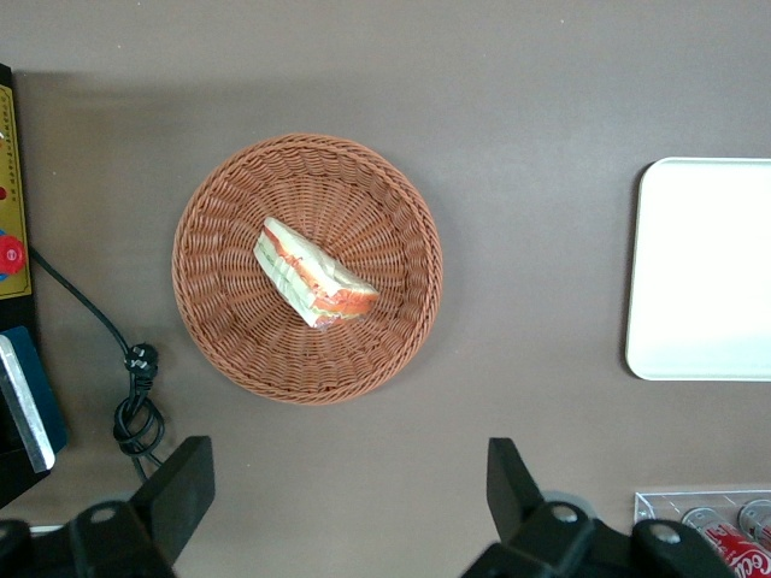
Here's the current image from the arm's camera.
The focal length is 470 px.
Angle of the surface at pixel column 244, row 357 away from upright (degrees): 34
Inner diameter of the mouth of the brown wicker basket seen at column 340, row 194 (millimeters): 272
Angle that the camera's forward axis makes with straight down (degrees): 7
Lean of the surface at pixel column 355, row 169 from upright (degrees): 28
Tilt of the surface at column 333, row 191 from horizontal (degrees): 4
